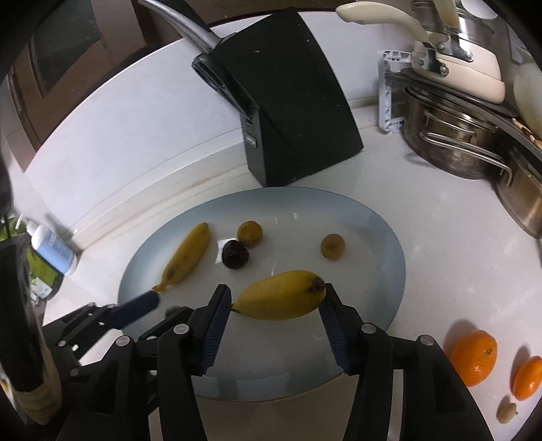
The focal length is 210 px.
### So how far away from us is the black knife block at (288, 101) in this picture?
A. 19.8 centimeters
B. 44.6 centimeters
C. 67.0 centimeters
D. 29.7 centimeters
A.

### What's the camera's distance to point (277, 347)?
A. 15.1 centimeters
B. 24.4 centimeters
A.

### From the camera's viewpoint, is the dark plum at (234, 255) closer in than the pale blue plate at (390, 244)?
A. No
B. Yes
A.

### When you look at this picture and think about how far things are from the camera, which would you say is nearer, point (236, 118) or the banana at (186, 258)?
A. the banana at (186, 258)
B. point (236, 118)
A.

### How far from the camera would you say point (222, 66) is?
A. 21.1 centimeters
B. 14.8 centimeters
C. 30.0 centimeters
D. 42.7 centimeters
B.

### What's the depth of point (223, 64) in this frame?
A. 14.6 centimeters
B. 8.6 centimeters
A.

